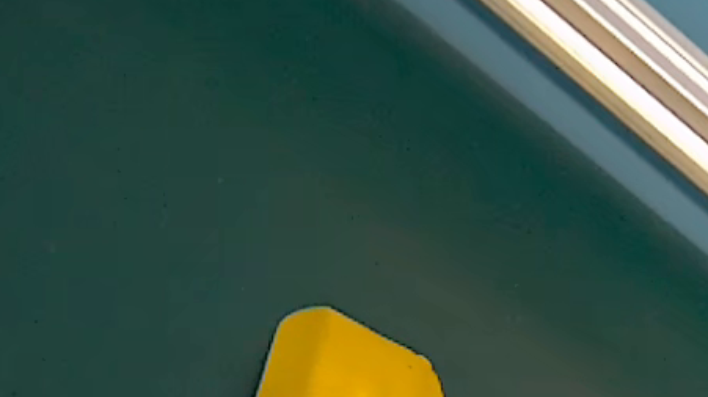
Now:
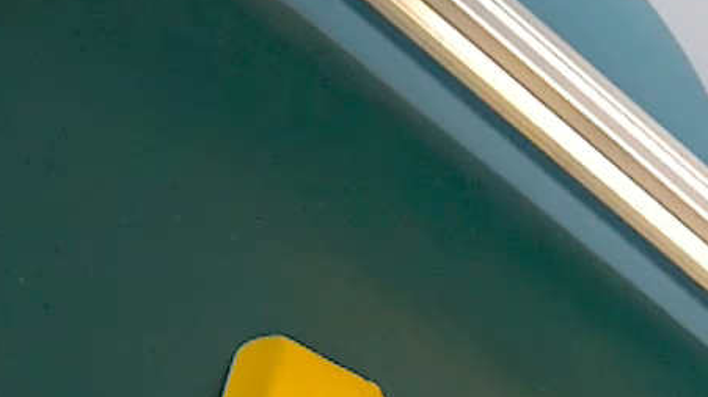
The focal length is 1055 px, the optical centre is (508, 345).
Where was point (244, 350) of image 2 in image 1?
[286, 323]
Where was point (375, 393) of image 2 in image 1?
[426, 368]
